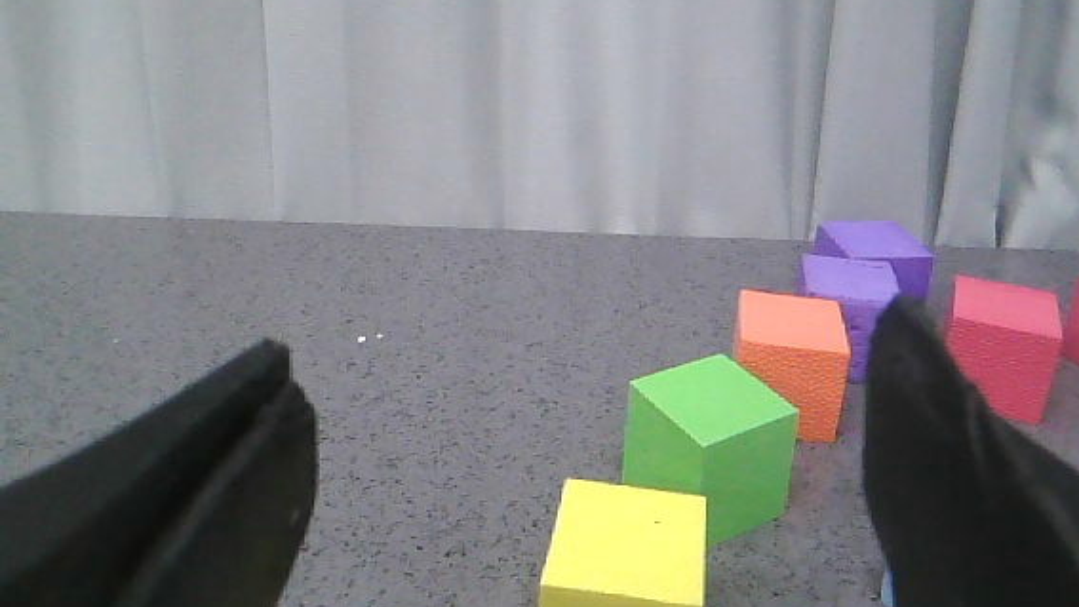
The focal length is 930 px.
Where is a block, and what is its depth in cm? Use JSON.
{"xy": [623, 575], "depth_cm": 34.8}
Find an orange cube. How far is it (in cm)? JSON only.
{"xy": [792, 345], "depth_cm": 51.3}
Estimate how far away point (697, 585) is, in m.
0.345
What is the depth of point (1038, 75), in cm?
77.2
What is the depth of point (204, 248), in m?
0.721
